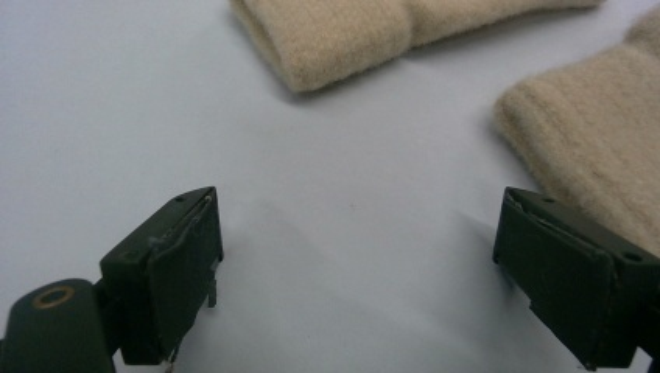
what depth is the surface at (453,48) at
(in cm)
I'd estimate 14.5 cm.
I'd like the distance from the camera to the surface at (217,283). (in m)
It's about 0.102 m away.
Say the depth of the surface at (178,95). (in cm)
Estimated at 13.3 cm.
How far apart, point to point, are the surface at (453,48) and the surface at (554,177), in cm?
Just about 7.1 cm.
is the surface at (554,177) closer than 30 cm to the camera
Yes.
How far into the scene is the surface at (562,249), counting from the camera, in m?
Estimated at 0.067 m.
